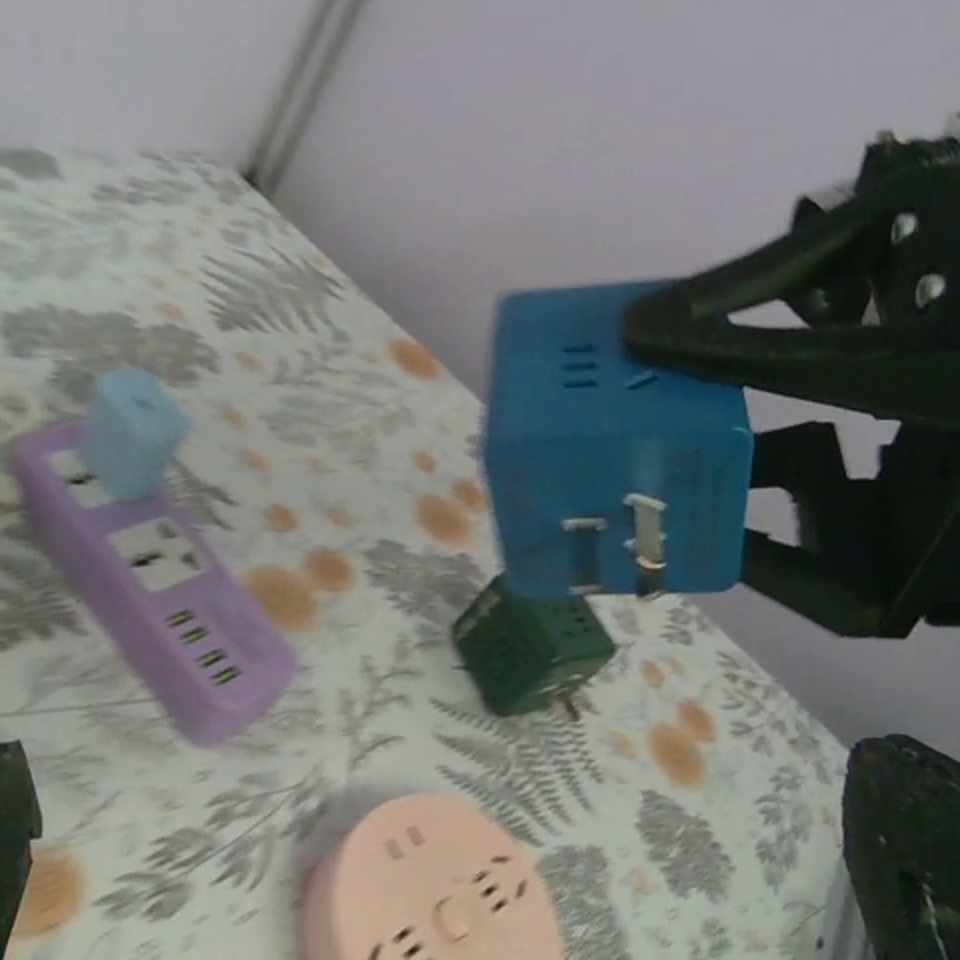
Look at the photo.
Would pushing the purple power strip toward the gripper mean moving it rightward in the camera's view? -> yes
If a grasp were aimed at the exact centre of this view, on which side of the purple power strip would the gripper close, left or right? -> right
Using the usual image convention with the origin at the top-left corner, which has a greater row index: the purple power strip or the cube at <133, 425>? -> the purple power strip
